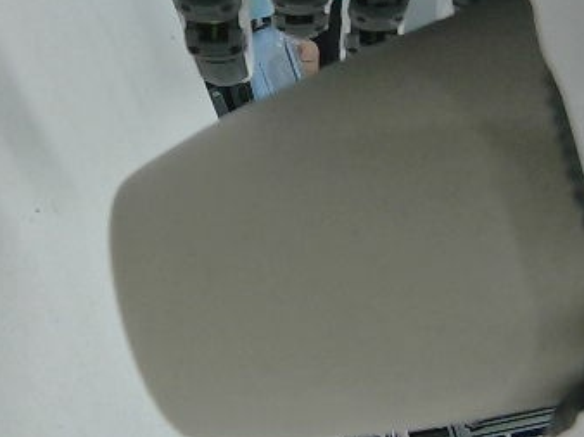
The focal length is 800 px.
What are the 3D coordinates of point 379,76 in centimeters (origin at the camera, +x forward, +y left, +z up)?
(11.7, -1.3, 2.1)

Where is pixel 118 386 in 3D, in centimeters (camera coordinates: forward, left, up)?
(34.4, 7.4, -7.1)

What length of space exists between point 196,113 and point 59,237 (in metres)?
0.222

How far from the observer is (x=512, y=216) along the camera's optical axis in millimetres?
105

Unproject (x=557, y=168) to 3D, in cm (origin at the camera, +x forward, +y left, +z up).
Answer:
(10.4, -3.5, 0.7)

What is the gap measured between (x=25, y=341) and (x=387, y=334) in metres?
0.207

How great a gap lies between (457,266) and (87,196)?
27.3 cm

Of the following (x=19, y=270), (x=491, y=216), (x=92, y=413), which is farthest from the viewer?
(x=92, y=413)

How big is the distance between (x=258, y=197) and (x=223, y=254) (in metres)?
0.010

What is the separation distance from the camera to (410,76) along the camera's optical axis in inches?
4.51

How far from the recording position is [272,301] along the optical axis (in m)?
0.118

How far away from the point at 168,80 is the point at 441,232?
16.01 inches

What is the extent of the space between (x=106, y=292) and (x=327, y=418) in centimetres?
24.4

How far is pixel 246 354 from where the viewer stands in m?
0.121

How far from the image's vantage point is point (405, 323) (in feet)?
0.364

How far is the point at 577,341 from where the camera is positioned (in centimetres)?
10.7

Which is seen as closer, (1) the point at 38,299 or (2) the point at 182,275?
(2) the point at 182,275

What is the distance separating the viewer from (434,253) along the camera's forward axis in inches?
4.25

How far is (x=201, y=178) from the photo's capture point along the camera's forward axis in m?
0.125

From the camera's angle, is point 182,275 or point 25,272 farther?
point 25,272

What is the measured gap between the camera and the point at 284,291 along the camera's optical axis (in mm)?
117

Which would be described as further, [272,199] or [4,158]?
[4,158]

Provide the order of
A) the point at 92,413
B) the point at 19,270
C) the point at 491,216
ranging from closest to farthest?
the point at 491,216
the point at 19,270
the point at 92,413
